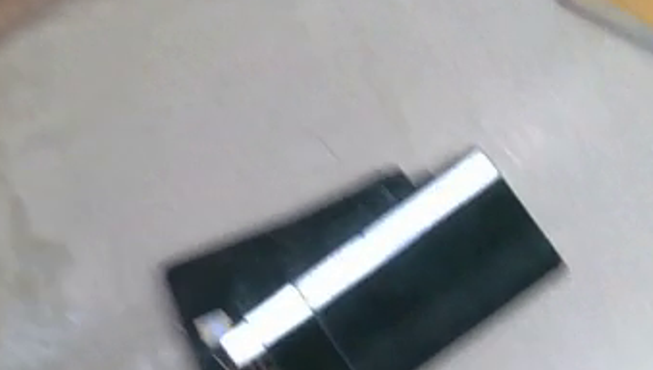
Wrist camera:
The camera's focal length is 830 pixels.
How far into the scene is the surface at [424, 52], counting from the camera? 0.331 m
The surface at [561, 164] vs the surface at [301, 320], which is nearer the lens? the surface at [301, 320]
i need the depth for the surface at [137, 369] 0.283 m
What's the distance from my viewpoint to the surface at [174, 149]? 0.305 m
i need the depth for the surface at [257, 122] 0.313 m
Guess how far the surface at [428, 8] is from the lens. 0.336 m
